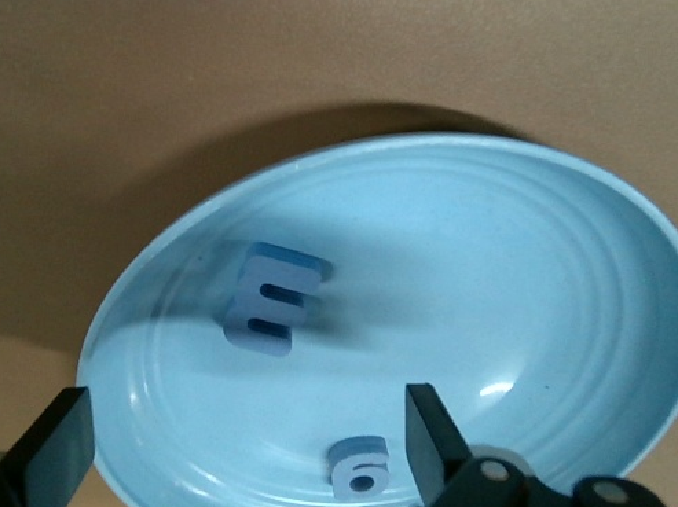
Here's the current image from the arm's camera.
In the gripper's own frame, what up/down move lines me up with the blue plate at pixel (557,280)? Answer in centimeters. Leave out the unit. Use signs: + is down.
-3

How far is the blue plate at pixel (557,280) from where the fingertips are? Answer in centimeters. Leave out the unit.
11

